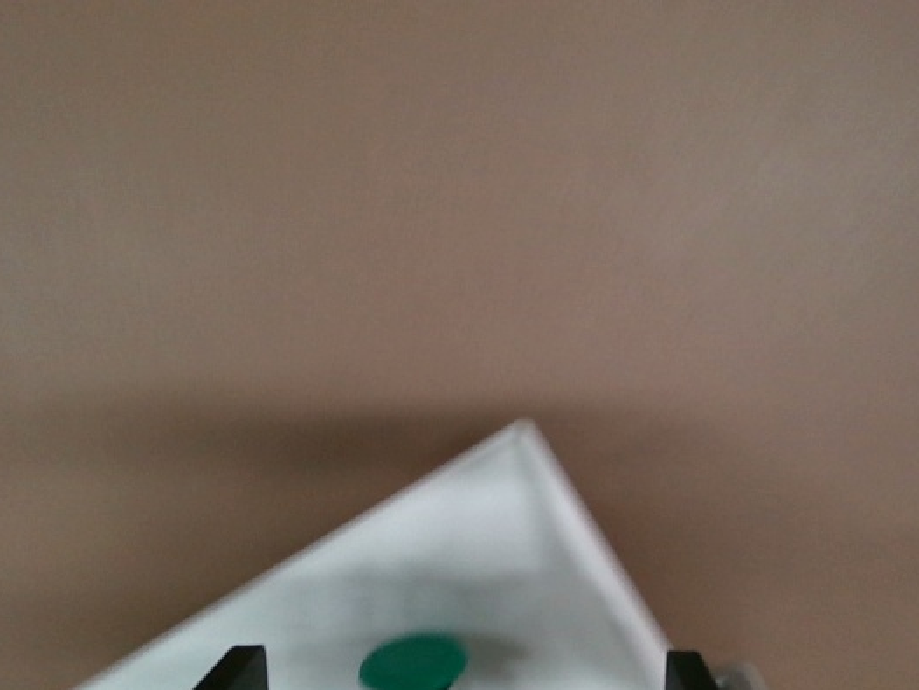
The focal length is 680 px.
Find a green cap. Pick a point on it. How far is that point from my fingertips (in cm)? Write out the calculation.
Where the fingertips would meet: pixel (473, 668), depth ≈ 16.4 cm
Green cap: pixel (411, 671), depth ≈ 24.0 cm
Forward = object depth - fingertip depth = 24.0 - 16.4 = 7.6 cm
Right of the fingertips ≈ -2.7 cm
Down from the fingertips ≈ 2.9 cm
Distance = √(forward² + right² + down²) = √(7.6² + (-2.7)² + 2.9²) = 8.6 cm
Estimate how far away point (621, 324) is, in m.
0.314
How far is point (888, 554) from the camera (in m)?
0.317
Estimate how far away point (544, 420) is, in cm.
32.6
